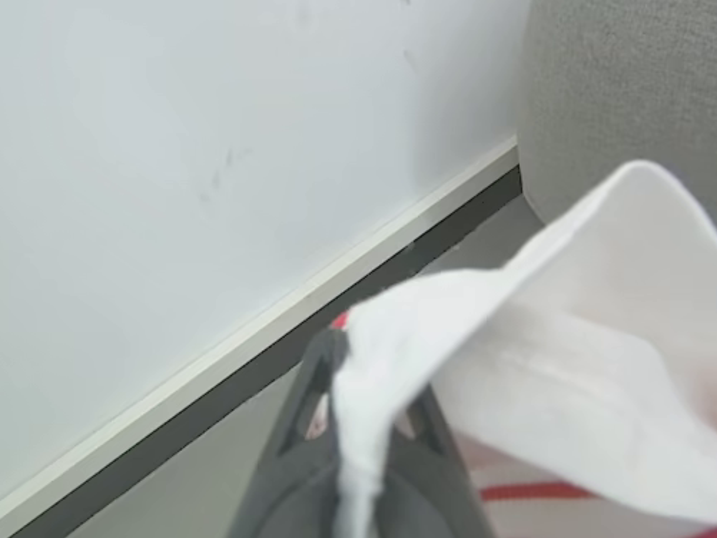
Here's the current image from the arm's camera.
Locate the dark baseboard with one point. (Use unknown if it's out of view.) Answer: (79,498)
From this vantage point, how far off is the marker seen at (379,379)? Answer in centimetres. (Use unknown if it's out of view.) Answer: unknown
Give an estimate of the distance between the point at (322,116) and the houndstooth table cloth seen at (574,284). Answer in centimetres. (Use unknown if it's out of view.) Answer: unknown
